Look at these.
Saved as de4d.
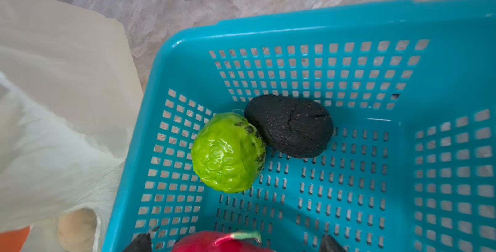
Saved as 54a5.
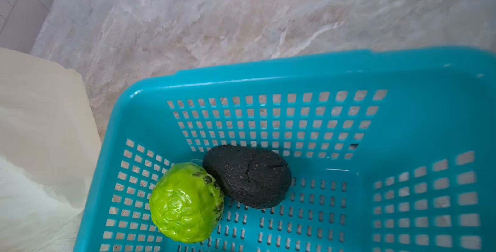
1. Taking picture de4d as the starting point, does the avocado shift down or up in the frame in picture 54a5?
down
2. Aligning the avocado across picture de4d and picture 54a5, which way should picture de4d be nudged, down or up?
down
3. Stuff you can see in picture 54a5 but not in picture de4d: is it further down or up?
up
